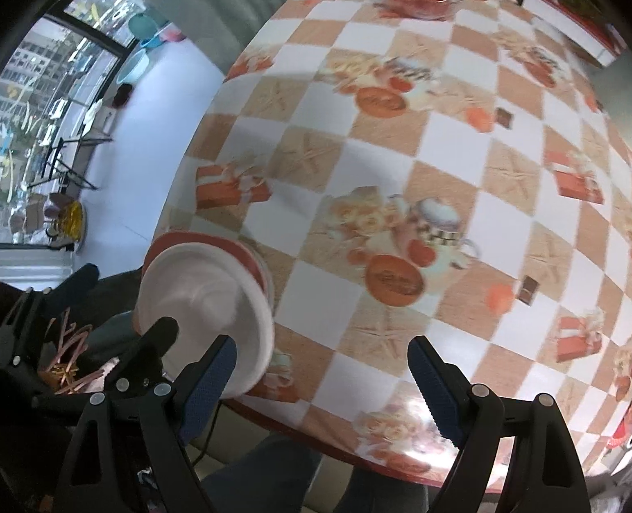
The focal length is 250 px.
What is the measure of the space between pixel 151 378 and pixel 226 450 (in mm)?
989

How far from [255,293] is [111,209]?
58.34 inches

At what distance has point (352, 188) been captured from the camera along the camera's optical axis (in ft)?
0.728

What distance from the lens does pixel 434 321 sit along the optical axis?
7.84 inches

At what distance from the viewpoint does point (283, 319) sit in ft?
0.767

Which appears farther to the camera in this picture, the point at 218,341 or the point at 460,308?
the point at 460,308

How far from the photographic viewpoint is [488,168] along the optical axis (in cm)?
18.9

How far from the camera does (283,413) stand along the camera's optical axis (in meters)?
0.231

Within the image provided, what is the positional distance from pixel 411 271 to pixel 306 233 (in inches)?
3.93

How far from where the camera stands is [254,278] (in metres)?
0.194

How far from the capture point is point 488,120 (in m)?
0.188

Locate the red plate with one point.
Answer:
(225, 245)

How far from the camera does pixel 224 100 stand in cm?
26.3

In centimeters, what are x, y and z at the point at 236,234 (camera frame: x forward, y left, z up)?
(24.9, 8.1, 2.3)

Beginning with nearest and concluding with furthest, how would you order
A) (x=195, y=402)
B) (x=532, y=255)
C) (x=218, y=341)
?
(x=195, y=402), (x=218, y=341), (x=532, y=255)

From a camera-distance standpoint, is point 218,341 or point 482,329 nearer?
point 218,341

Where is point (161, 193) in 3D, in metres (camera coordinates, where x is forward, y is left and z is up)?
(0.975, 0.699, 0.291)

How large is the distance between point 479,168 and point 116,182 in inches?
64.03
